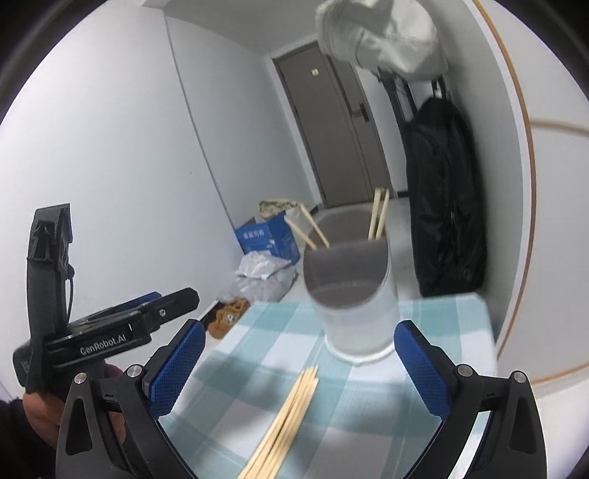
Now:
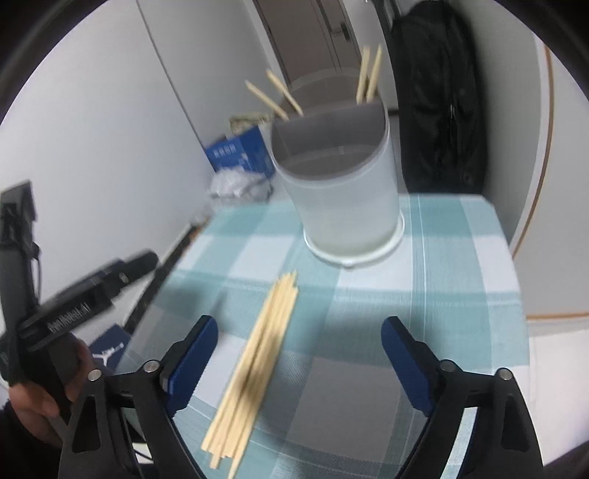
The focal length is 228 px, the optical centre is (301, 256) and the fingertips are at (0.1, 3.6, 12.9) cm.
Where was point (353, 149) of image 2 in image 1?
[364, 283]
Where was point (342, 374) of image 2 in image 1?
[347, 440]
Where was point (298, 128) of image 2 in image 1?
[324, 260]
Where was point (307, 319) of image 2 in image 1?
[324, 402]
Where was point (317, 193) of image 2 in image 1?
[336, 317]
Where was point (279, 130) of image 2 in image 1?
[309, 259]
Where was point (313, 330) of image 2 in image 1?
[328, 410]
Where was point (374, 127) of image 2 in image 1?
[379, 264]
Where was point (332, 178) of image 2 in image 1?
[348, 308]
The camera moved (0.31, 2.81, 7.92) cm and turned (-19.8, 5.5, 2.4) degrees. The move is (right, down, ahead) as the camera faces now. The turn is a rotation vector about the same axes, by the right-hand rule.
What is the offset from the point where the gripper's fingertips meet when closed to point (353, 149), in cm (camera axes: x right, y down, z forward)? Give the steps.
Same point in image 1: (364, 283)
Lens distortion: too large to triangulate
Depth ≈ 16.1 cm
Right of the camera ≈ 4.1 cm
Down from the camera ≈ -8.4 cm
Offset = (right, down, depth) − fingertips = (4.1, -8.4, 16.1) − (0.1, 3.6, 12.9) = (4.0, -12.0, 3.2) cm
Between the fingers? no
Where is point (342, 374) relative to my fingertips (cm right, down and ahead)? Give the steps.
Same point in image 1: (347, 440)
Lens distortion: too large to triangulate
Depth ≈ 15.6 cm
Right of the camera ≈ 3.1 cm
Down from the camera ≈ 9.1 cm
Offset = (right, down, depth) − fingertips = (3.1, 9.1, 15.6) − (0.1, 3.6, 12.9) = (3.0, 5.5, 2.7) cm
Between the fingers? no
